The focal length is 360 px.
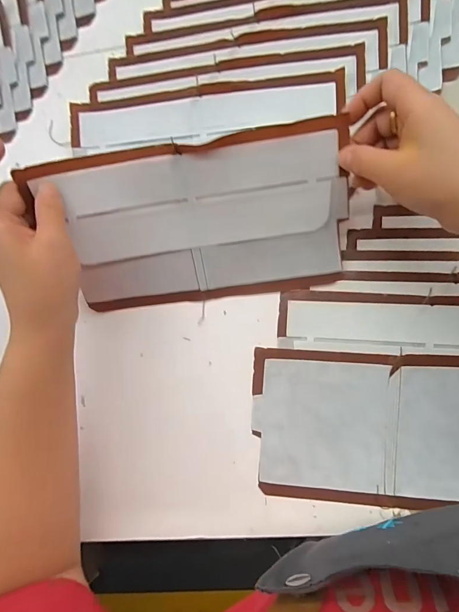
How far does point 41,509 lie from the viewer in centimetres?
27.9

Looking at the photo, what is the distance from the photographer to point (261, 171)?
0.940ft

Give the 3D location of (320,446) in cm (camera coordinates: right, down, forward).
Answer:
(7.7, 11.9, 28.9)

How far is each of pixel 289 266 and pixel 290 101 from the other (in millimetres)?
140

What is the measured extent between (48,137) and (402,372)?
385mm

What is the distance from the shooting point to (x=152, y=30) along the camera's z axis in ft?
1.184

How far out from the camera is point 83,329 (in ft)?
1.156

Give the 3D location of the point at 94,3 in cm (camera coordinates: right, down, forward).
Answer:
(-12.1, -27.8, 38.0)

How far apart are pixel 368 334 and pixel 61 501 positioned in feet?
0.924

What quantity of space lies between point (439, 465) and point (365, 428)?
0.064m

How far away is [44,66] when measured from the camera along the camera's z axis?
38.7 cm

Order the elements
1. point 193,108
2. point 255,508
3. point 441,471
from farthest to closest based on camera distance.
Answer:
point 193,108 → point 255,508 → point 441,471

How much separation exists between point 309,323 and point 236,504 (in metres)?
0.167

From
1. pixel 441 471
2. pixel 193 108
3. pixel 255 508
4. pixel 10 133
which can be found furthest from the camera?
pixel 10 133

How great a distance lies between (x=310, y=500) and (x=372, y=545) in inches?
3.82

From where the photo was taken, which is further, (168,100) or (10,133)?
(10,133)

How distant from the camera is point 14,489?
0.877ft

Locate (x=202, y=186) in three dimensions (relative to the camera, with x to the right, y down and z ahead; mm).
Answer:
(-19, -90, 294)

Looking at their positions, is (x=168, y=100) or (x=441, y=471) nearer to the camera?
(x=441, y=471)

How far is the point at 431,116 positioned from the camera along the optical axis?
0.692ft

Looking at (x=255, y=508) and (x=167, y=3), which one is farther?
(x=167, y=3)

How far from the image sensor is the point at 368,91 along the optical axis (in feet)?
0.820

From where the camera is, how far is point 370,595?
0.170 metres
